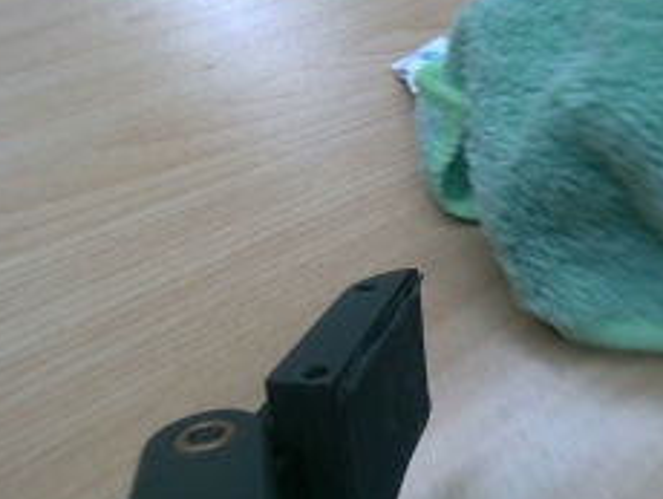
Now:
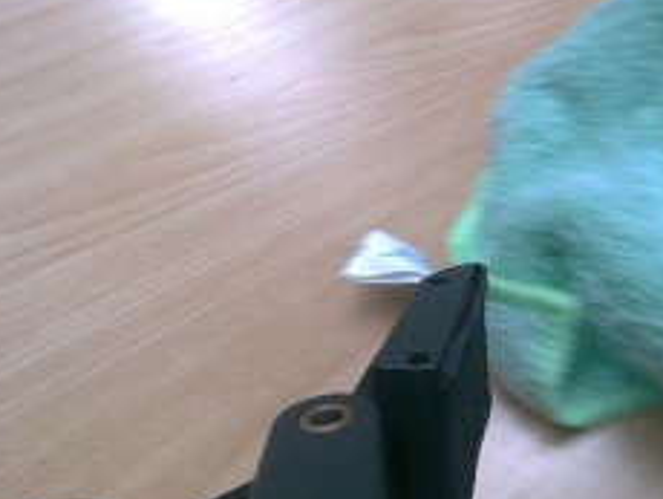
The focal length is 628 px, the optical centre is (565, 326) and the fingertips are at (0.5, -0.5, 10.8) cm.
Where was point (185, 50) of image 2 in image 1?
[155, 32]
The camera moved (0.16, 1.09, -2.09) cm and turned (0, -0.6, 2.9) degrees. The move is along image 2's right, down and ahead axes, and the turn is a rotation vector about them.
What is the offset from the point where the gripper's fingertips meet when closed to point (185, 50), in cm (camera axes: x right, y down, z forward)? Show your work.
Same point in image 1: (155, 32)
Lens distortion: small
Corrected for the turn = (155, 32) rotated by (0, 0.6, -2.9) degrees = (150, 55)
Disparity in x = 150 - 185 = -35 px
Pixels from centre = 150 - 565 = -415 px
Depth = (focal length * move right - pixels from centre * move ahead) / disparity = (628 * 0.16 - (-415) * (-2.09)) / (-35) = (100.48 - 867.35) / (-35) = -766.87 / (-35) = 21.9 cm
Right of the camera ~ -13.4 cm
Down from the camera ~ -9.7 cm
Offset = (right, down, depth) - fingertips = (-13.4, -9.7, 21.9) - (0.5, -0.5, 10.8) = (-13.9, -9.2, 11.1) cm
Is that point where the fingertips would close? no
